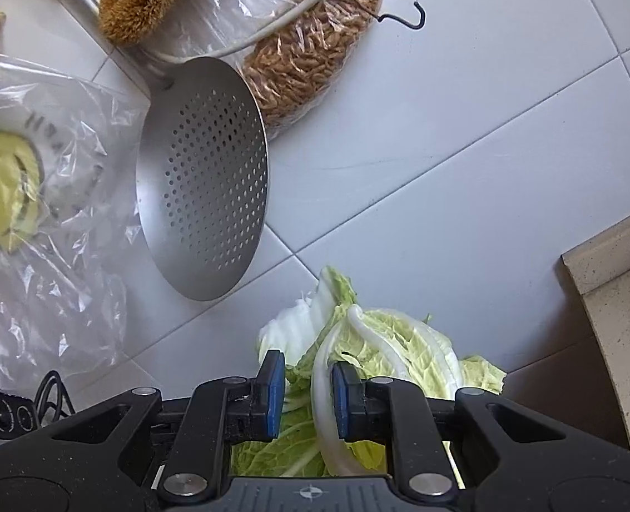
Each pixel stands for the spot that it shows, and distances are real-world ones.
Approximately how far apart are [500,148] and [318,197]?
150 mm

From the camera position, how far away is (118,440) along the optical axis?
0.066m

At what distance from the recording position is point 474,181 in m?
0.303

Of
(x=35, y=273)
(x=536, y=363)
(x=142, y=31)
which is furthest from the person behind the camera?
(x=536, y=363)

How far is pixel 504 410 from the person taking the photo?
0.078 metres

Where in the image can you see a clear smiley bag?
[11,190]

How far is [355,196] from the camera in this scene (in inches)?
13.10

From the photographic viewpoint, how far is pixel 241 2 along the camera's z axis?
0.772ft

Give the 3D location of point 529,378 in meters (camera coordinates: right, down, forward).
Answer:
(0.231, 0.131, 0.394)

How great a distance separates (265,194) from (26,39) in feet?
0.996

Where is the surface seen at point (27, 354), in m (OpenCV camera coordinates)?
(-0.255, 0.086, 0.298)

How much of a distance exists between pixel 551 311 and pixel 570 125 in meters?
0.177

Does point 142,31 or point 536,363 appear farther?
point 536,363

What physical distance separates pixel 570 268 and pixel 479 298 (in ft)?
0.292

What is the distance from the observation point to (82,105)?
0.285 meters

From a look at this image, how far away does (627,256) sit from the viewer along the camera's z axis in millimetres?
281

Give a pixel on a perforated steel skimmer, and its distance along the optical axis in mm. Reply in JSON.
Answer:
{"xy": [206, 179], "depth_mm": 302}

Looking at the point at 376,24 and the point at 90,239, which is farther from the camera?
the point at 90,239

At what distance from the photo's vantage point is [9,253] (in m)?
0.280
